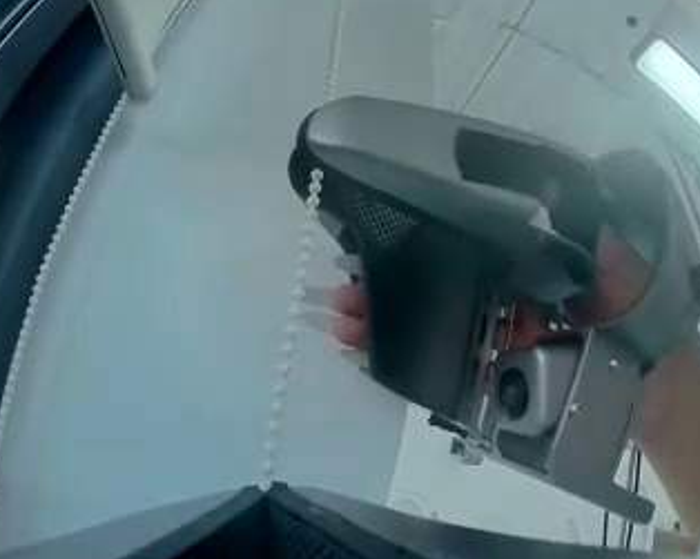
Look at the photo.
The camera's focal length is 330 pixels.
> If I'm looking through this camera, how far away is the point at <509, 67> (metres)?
Roughly 1.640m from the viewpoint.
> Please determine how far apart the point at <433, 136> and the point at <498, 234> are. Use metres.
About 0.033m.
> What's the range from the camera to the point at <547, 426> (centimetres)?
That's 9.4cm.
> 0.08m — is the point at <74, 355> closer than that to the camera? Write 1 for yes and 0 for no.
0
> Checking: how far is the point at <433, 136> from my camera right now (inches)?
Looks like 3.9in.
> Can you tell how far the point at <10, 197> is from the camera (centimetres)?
It's roughly 12.4cm from the lens.
